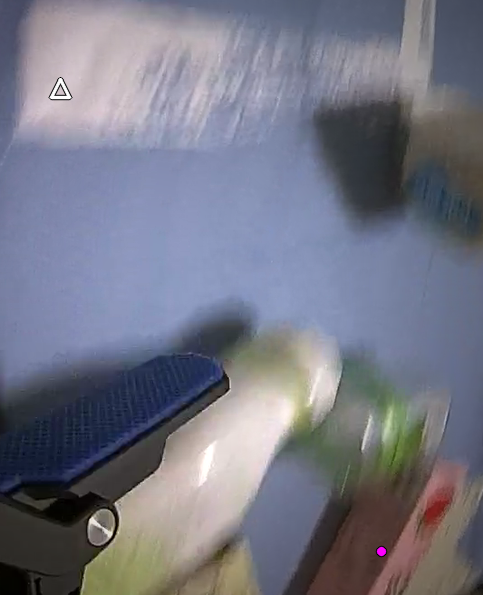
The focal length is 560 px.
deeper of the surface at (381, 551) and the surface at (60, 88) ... the surface at (381, 551)
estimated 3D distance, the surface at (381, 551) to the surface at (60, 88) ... 0.278 meters
